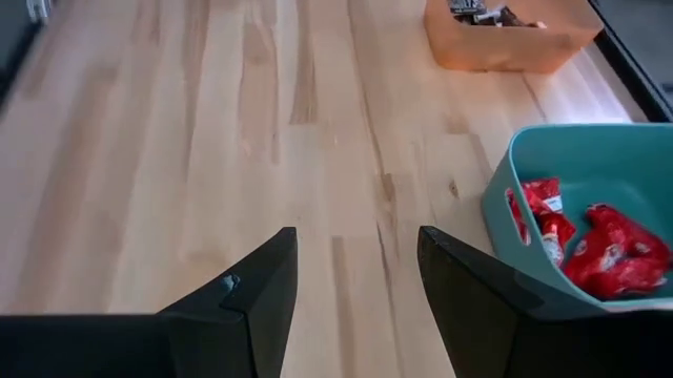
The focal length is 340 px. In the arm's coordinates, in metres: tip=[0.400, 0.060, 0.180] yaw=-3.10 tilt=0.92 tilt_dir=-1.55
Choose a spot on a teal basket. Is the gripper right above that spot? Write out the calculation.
Teal basket: pixel (608, 161)
Spot straight below the gripper: (340, 334)
Error right in the picture ≈ 0.260 m
Error up in the picture ≈ 0.153 m
Picture right, in the arm's axes = (cos(yaw), sin(yaw)) = (cos(-3.10), sin(-3.10)) = (-0.999, -0.042)
Picture up, in the arm's axes = (-sin(yaw), cos(yaw)) = (0.042, -0.999)
Move = error right · picture right + error up · picture up = 0.260 · (-0.999, -0.042) + 0.153 · (0.042, -0.999) = (-0.253, -0.164) m
Goal = tip + move = (0.400, 0.060) + (-0.253, -0.164) = (0.147, -0.104) m
Distance to move = √((-0.253)² + (-0.164)²) = 0.302 m
Lined up (within 0.02 m)? 0.302 ≥ 0.02, so no
